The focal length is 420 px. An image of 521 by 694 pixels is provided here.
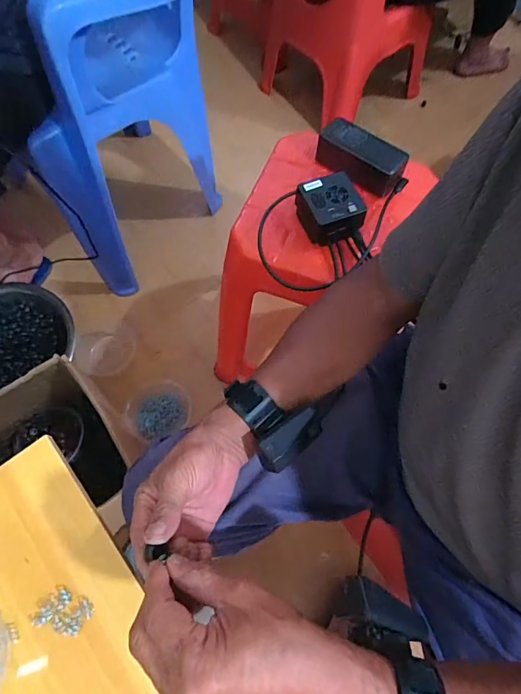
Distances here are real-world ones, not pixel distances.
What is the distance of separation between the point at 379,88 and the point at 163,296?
3.085 feet

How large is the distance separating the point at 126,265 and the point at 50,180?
0.252 m

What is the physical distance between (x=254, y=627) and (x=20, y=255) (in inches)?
37.69

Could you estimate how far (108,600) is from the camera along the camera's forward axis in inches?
14.86

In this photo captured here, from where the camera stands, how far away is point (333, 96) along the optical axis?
1147 millimetres

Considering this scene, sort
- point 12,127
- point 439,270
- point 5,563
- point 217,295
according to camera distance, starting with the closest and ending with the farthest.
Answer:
point 439,270 < point 5,563 < point 12,127 < point 217,295

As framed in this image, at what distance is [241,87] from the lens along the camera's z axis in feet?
3.885

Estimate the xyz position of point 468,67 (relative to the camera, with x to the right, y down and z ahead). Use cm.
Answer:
(61.8, -82.9, 123.1)

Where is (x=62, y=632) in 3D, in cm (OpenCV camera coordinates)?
(-17.5, 25.2, 36.7)

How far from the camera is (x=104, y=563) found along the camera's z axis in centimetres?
39.1

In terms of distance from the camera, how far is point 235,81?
1.166 meters

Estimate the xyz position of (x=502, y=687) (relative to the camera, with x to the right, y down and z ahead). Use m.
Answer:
(0.158, 0.222, 0.271)

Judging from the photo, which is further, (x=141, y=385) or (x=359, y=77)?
(x=359, y=77)

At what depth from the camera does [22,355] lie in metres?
0.935

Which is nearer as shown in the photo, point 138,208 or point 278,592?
point 278,592

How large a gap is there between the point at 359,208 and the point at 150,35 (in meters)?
0.468

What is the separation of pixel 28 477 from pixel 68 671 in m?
0.174

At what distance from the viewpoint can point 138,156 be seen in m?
1.123

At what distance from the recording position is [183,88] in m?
0.798

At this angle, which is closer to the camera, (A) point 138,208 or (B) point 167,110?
(B) point 167,110

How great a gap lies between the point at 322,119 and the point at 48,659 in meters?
1.307

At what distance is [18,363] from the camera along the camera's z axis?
0.930 metres

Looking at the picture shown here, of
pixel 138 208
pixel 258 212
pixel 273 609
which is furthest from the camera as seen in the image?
pixel 138 208
